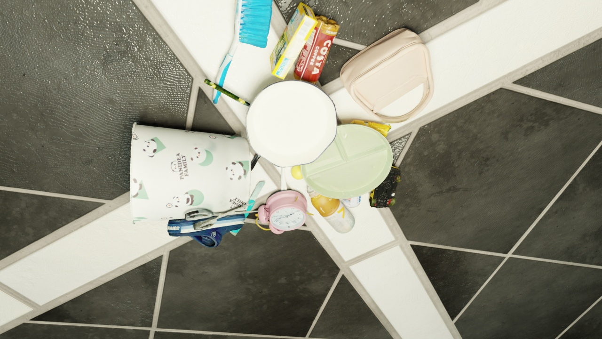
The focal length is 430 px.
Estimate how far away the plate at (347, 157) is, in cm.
107.8
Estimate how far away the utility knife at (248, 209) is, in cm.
121.4
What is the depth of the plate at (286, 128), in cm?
96.5
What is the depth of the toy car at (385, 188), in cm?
120.8
